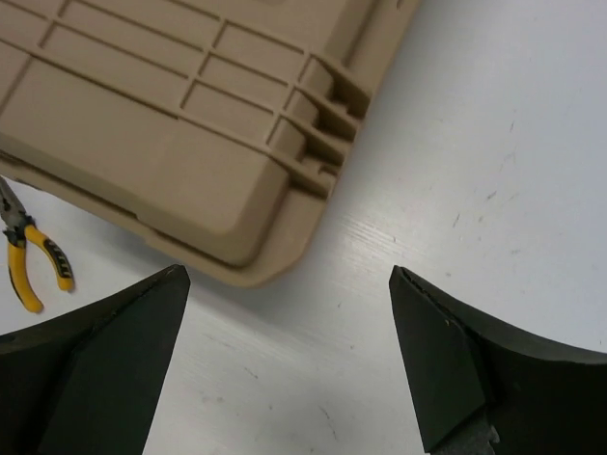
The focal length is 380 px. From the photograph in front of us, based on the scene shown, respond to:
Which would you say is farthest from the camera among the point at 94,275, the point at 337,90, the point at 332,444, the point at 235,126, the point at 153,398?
the point at 94,275

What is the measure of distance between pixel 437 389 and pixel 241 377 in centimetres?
30.8

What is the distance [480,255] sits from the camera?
1.236 feet

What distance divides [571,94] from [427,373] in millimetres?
424

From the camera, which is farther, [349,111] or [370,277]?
[370,277]

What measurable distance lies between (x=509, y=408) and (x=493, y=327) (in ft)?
0.082

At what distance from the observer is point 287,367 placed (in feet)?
1.220

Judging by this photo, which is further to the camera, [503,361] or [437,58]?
[437,58]

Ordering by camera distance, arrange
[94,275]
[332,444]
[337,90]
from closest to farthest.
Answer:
1. [337,90]
2. [332,444]
3. [94,275]

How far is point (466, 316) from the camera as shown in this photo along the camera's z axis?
0.094 m

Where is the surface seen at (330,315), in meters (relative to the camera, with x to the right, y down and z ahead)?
(0.027, 0.088, 0.377)

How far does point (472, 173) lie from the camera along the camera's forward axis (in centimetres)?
39.1

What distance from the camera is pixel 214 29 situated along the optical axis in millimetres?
193

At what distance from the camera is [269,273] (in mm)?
207

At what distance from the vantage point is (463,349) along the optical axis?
0.084 m

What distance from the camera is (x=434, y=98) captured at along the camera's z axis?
1.339ft

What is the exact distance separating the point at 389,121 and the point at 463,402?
0.362m

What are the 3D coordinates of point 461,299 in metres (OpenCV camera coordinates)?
(0.157, 0.071, 0.371)

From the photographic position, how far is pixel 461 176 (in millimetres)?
391

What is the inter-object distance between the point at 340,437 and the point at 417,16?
0.454 m

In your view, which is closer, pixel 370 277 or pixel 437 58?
pixel 370 277

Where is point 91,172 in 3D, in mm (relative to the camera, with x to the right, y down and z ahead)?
(-105, -27, 186)

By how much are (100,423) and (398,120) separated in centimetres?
38.8
